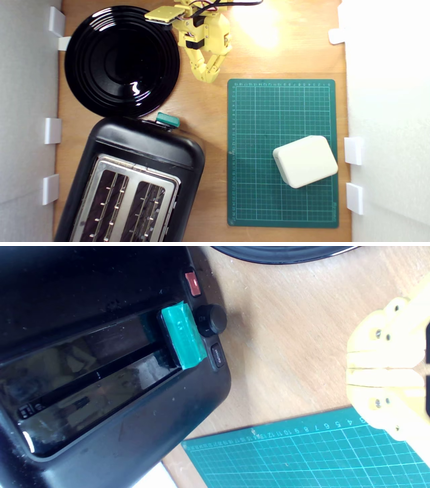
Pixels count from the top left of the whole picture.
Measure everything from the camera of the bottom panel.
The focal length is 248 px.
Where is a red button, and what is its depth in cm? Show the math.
Location: (193, 284)
Endpoints: (189, 272), (197, 295)
Span in pixels = √((197 - 189)² + (295 - 272)²) = 24 px
Real span ≈ 2.8 cm
Depth = focal length · real span / span in pixels = 248 · 2.8 / 24 = 28.9 cm
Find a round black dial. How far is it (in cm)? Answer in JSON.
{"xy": [211, 320], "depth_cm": 28.6}
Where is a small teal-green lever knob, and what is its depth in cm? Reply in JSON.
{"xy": [183, 335], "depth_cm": 24.8}
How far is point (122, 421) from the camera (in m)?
0.212
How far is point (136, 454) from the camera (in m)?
0.222
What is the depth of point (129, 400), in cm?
22.0
